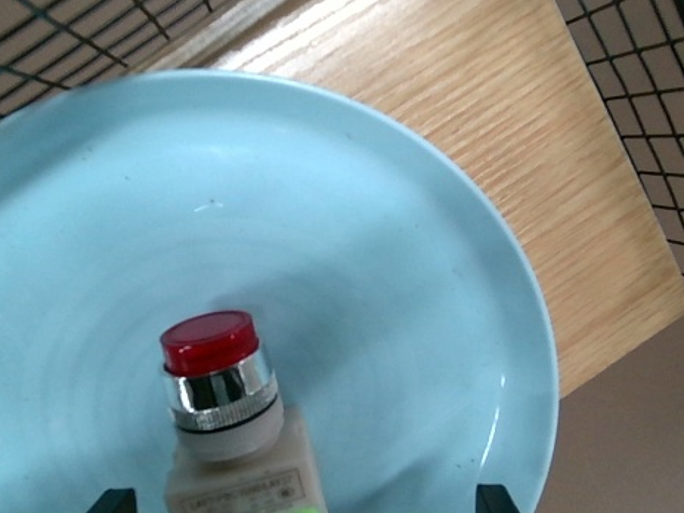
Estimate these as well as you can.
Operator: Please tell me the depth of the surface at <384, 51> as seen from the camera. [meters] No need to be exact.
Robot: roughly 0.16m
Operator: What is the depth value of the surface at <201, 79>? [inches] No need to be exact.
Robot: roughly 5in
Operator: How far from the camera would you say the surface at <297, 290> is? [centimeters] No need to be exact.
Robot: roughly 16cm
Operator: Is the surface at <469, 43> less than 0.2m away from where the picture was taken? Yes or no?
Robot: yes
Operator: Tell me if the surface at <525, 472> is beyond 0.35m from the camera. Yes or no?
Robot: no
